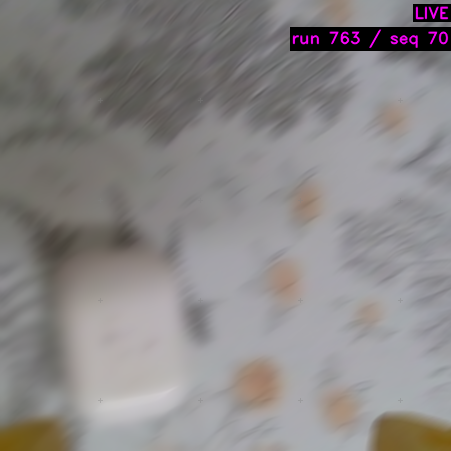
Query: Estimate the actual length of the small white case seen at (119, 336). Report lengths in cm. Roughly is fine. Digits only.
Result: 6
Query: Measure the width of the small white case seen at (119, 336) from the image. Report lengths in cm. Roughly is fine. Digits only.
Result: 4
